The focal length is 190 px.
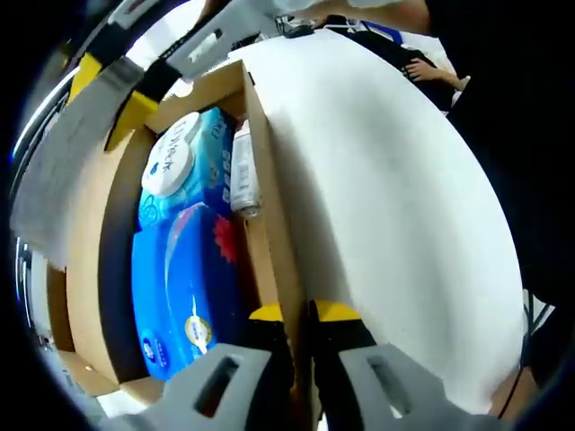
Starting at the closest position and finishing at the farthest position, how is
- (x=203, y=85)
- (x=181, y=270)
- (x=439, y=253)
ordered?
(x=181, y=270), (x=439, y=253), (x=203, y=85)

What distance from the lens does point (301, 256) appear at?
0.509 feet

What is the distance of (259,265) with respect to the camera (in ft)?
0.505

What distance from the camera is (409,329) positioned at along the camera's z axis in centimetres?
11.6

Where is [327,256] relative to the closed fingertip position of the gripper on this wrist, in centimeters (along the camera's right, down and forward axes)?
(2.7, -1.9, 2.7)

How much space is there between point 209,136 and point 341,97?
184mm

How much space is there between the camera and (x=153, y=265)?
108mm

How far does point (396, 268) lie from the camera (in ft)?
0.450

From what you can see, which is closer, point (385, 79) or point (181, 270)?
point (181, 270)

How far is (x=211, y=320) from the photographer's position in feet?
0.305

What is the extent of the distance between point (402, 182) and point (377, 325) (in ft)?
0.434

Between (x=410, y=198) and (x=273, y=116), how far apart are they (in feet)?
0.646

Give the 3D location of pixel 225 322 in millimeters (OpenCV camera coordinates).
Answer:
(-47, 68, 102)

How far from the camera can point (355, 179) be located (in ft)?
0.567

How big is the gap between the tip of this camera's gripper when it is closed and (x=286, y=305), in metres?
0.050

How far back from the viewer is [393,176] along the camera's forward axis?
0.547 feet

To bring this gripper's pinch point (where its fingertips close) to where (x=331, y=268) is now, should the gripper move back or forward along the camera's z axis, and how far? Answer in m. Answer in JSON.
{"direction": "forward", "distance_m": 0.023}

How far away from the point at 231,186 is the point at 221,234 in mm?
42

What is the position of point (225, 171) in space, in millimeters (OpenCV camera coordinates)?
(-70, -45, 170)

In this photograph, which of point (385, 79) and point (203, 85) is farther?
point (385, 79)

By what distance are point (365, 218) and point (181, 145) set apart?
18.4cm

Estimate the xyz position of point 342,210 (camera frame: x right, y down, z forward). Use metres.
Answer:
(0.040, -0.006, 0.164)

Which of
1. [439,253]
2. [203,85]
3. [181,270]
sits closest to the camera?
[181,270]

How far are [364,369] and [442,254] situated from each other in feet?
0.461

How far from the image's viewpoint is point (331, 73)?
25.6 centimetres

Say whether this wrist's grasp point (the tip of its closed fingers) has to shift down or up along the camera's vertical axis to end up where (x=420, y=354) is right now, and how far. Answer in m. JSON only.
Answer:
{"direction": "down", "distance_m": 0.066}

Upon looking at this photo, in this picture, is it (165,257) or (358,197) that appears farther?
(358,197)
